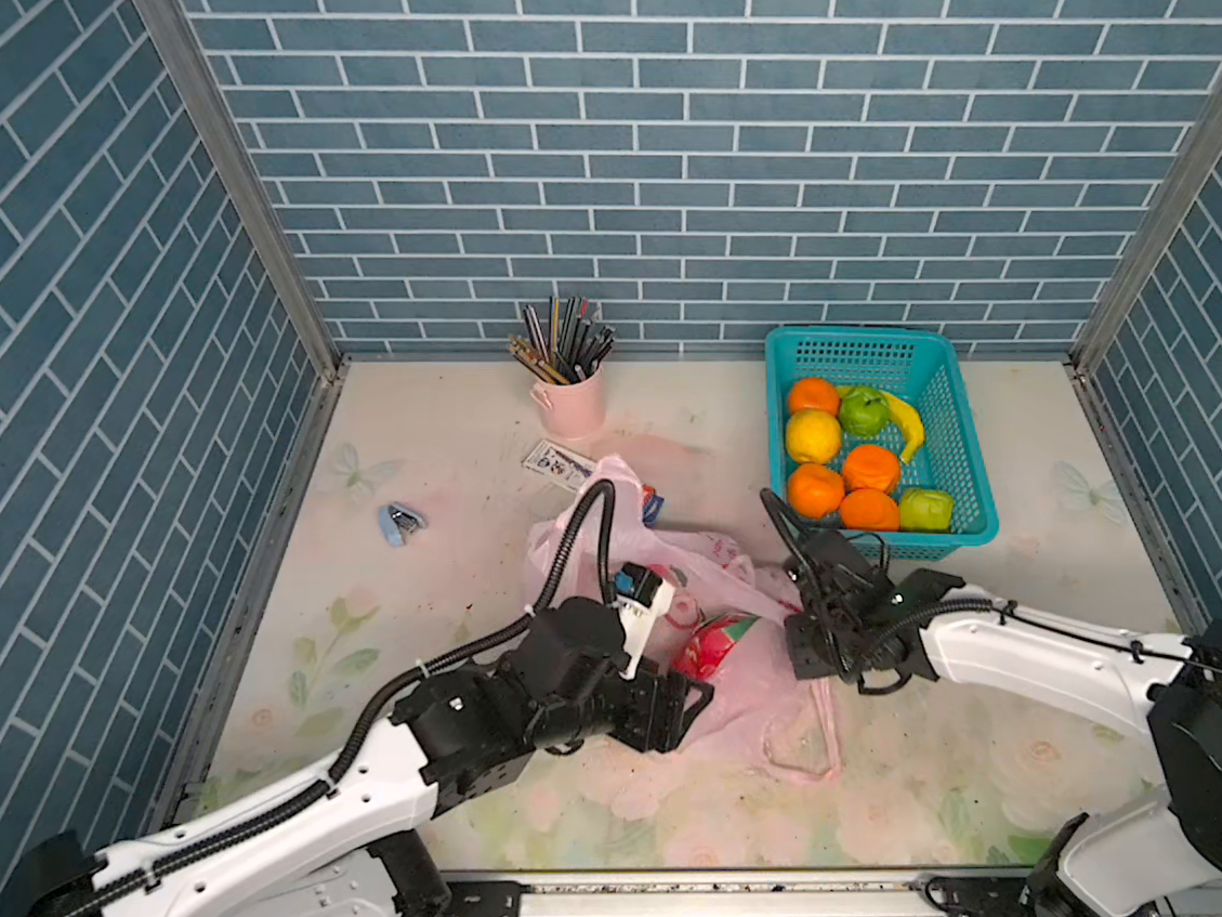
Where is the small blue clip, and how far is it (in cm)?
(396, 520), 102.3 cm
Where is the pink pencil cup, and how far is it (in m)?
(569, 411), 1.081 m
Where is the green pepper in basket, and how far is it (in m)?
(865, 408), 1.097 m
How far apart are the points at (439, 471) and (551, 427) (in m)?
0.164
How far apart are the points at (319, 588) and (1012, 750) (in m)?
0.832
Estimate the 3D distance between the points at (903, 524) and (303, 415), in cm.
89.6
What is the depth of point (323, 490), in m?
1.080
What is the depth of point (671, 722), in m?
0.670
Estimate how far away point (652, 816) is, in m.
0.819
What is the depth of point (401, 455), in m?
1.112
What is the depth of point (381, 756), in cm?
51.9
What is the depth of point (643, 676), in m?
0.669
